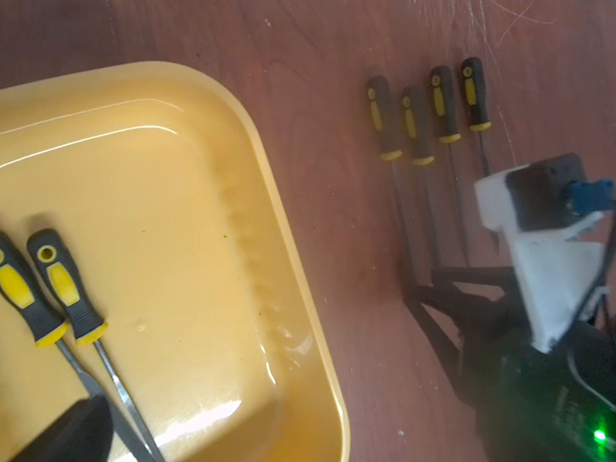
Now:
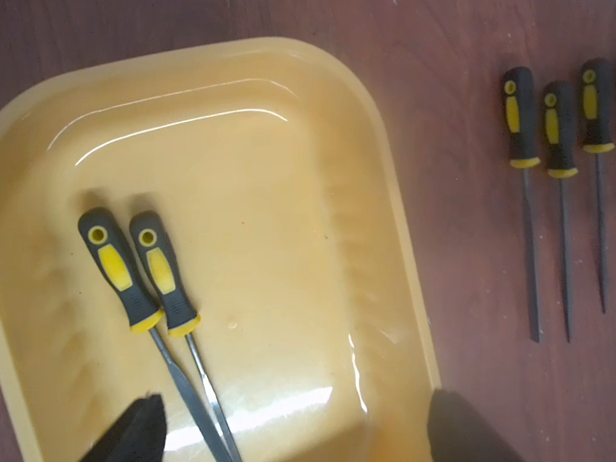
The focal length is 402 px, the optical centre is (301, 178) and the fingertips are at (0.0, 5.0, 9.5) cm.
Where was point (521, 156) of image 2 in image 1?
[387, 150]
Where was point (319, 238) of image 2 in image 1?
[219, 237]
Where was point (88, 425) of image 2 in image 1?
out of view
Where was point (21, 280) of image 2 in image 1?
out of view
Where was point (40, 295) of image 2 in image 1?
out of view
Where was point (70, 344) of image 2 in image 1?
out of view
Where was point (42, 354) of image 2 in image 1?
out of view
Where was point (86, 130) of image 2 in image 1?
out of view
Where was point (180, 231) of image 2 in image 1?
[80, 245]
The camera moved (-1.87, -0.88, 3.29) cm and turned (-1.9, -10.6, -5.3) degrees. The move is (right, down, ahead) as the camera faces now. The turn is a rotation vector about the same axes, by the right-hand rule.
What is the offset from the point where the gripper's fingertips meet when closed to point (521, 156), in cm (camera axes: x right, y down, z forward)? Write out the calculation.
In image 1: (387, 150)
Lens distortion: small
Without the rotation = (387, 150) rotated by (1.9, 10.6, 5.3) degrees = (472, 147)
Shift in x = 472 - 521 = -49 px
Pixels from centre = 472 - 301 = 171 px
Depth = (focal length * move right - pixels from centre * move ahead) / shift = (402 * (-1.87) - 171 * 3.29) / (-49) = (-751.74 - 562.59) / (-49) = -1314.33 / (-49) = 26.8 cm
Right of the camera = (x - centre x) * depth / focal length = (521 - 301) * 26.8 / 402 = 14.7 cm
Down from the camera = (y - centre y) * depth / focal length = (156 - 178) * 26.8 / 402 = -1.5 cm
From the fingertips = (right, down, depth) - fingertips = (14.7, -1.5, 26.8) - (0.0, 5.0, 9.5) = (14.7, -6.5, 17.3) cm
If I closed now, would that point be between the fingertips? no
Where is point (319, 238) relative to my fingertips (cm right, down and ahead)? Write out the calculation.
In image 1: (219, 237)
Lens distortion: small
Without the rotation = (219, 237) rotated by (1.9, 10.6, 5.3) degrees = (290, 218)
Shift in x = 290 - 319 = -29 px
Pixels from centre = 290 - 301 = -11 px
Depth = (focal length * move right - pixels from centre * move ahead) / shift = (402 * (-1.87) - (-11) * 3.29) / (-29) = (-751.74 - (-36.19)) / (-29) = -715.55 / (-29) = 24.7 cm
Right of the camera ≈ 1.2 cm
Down from the camera ≈ 3.4 cm
From the fingertips = (right, down, depth) - fingertips = (1.2, 3.4, 24.7) - (0.0, 5.0, 9.5) = (1.2, -1.6, 15.2) cm
If I closed now, would that point be between the fingertips? no
